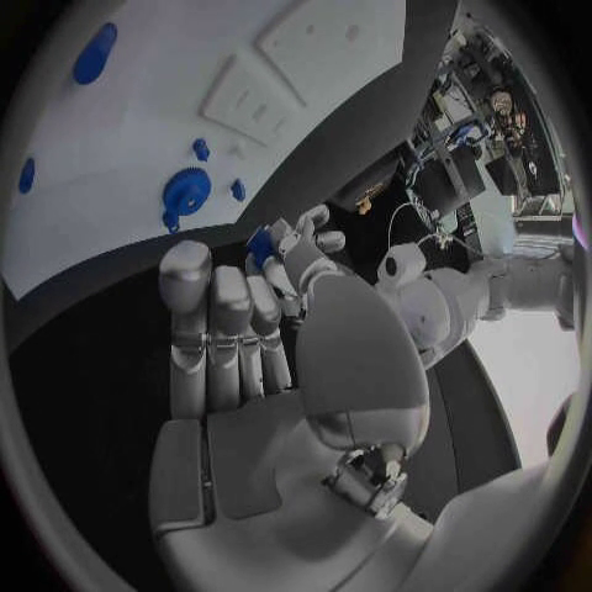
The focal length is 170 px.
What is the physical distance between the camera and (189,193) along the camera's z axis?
0.151 meters

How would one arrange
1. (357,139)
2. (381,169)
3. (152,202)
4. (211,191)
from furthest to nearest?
(381,169) > (357,139) > (211,191) > (152,202)

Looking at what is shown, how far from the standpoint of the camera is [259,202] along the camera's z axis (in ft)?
1.084

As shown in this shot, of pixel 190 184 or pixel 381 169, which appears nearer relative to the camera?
pixel 190 184

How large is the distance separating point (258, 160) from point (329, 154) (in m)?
0.189

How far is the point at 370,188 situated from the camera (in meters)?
1.273

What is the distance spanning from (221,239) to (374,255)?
2.660 meters

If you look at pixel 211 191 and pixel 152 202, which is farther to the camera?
pixel 211 191

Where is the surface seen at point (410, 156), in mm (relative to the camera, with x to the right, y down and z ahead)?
(799, -756, 800)

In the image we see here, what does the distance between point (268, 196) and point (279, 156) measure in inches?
4.42

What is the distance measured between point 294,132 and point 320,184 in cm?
26.4

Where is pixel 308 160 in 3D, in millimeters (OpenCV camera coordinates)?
(35, -217, 291)

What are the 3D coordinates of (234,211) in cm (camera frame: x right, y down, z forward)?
(-10.6, -12.7, 28.6)

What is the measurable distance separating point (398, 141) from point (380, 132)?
18.5 cm

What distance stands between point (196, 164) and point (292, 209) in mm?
370

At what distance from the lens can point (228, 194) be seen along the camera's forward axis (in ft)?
0.757

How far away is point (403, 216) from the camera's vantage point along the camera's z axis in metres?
1.989

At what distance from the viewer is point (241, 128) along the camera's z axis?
0.133m

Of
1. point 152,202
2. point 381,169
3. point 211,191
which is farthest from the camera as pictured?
point 381,169

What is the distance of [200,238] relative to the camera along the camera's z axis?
0.288 m

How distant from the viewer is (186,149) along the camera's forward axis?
0.392 ft

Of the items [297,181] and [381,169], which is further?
[381,169]

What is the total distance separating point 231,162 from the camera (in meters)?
0.176
